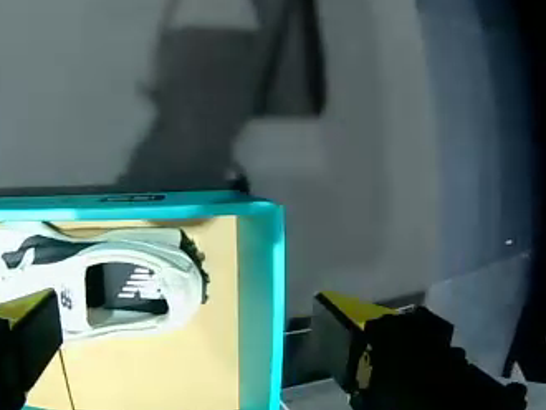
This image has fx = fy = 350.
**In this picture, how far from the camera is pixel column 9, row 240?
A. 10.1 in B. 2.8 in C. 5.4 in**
A.

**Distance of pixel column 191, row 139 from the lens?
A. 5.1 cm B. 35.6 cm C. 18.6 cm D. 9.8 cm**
B.

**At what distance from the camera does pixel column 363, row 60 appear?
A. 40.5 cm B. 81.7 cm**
A.

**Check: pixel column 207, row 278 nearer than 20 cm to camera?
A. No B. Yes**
A.

